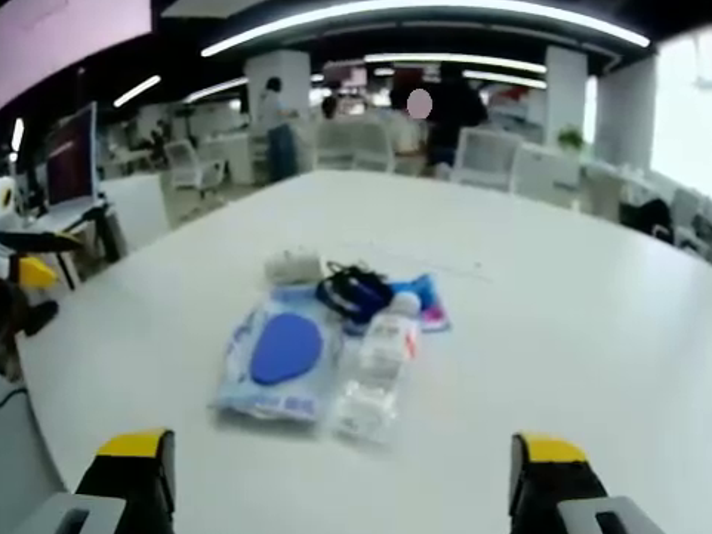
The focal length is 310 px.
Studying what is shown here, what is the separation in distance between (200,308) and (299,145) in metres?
3.136

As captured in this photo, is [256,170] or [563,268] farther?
[256,170]

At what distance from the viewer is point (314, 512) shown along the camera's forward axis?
182 millimetres

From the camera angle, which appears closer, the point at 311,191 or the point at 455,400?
the point at 455,400

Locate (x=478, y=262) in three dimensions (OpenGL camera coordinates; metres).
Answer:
(0.217, 0.011, -0.526)

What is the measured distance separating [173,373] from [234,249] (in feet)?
1.081

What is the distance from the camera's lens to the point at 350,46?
473.8 cm

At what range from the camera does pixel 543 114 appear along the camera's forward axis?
453.3 cm

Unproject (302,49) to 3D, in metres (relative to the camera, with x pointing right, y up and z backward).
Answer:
(-0.919, 4.140, -4.829)

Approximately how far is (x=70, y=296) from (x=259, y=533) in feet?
2.063

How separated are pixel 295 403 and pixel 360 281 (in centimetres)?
18.8

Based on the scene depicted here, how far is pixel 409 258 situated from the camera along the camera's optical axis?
53.7 centimetres

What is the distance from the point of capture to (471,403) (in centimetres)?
27.4

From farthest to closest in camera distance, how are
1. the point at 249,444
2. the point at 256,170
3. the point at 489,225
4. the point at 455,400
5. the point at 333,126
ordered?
the point at 256,170, the point at 333,126, the point at 489,225, the point at 455,400, the point at 249,444

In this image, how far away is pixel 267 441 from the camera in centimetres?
23.9

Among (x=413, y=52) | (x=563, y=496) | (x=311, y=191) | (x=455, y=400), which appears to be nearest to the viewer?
(x=563, y=496)

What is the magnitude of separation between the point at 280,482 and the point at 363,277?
0.914ft

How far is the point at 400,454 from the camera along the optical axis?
0.229 metres

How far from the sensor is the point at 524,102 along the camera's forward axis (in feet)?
15.061

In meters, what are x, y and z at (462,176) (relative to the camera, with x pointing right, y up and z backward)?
(0.743, 0.639, -2.049)

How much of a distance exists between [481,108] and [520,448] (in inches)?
107.94

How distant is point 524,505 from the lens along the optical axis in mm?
60

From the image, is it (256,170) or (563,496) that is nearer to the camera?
(563,496)
